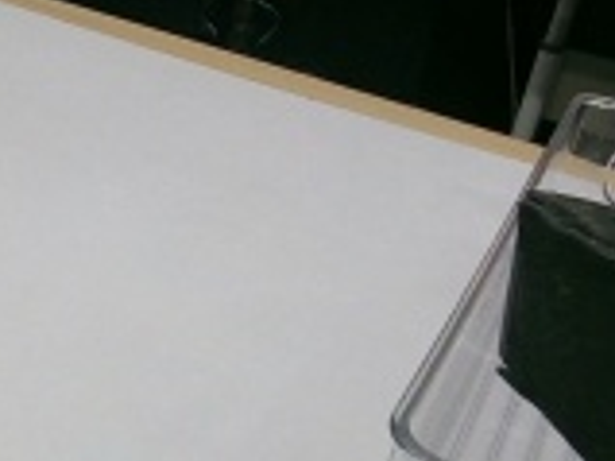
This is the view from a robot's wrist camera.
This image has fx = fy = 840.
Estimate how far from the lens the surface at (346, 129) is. Approx. 50.3 centimeters.
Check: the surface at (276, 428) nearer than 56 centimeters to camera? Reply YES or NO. YES.
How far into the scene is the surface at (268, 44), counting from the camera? Approx. 219.2 centimeters.
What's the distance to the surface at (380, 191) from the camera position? Approx. 43.6 centimeters.
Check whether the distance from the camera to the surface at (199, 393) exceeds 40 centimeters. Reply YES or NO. NO.
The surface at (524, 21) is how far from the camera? Approx. 188.5 centimeters.
